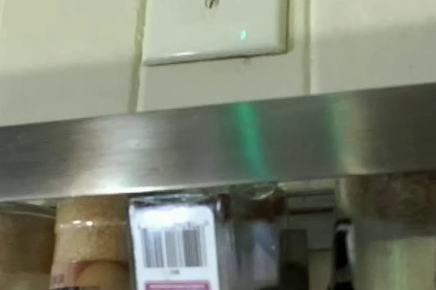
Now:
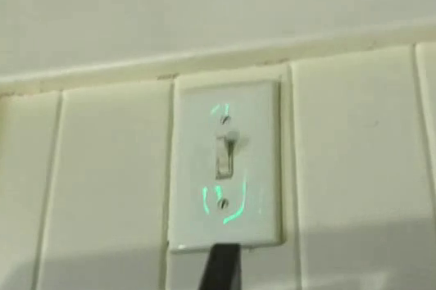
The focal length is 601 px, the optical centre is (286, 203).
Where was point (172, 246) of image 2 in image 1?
[147, 57]
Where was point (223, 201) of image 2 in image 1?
[211, 0]
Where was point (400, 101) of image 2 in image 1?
out of view
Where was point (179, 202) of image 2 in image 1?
[158, 3]
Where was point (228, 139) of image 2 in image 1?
out of view
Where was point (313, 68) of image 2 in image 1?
out of view
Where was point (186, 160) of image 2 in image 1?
out of view
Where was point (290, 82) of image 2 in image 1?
out of view
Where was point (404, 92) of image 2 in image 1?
out of view
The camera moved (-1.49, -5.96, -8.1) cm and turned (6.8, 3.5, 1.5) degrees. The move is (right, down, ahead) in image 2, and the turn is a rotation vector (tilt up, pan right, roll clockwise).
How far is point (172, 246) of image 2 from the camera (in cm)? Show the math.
Match in image 1: (147, 57)
Lens distortion: small
Without the rotation = (147, 57) rotated by (-6.8, -3.5, -1.5) degrees = (108, 133)
Disparity in y = 133 - 246 = -113 px
Pixels from centre = 133 - 203 = -70 px
Depth = (focal length * move down - pixels from centre * move ahead) / disparity = (601 * (-5.96) - (-70) * (-8.1)) / (-113) = (-3581.96 - 567) / (-113) = -4148.96 / (-113) = 36.7 cm
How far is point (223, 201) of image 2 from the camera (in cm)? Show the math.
Match in image 1: (211, 0)
Lens distortion: small
Without the rotation = (211, 0) rotated by (-6.8, -3.5, -1.5) degrees = (172, 78)
Disparity in y = 78 - 201 = -123 px
Pixels from centre = 78 - 203 = -125 px
Depth = (focal length * move down - pixels from centre * move ahead) / disparity = (601 * (-5.96) - (-125) * (-8.1)) / (-123) = (-3581.96 - 1012.5) / (-123) = -4594.46 / (-123) = 37.4 cm
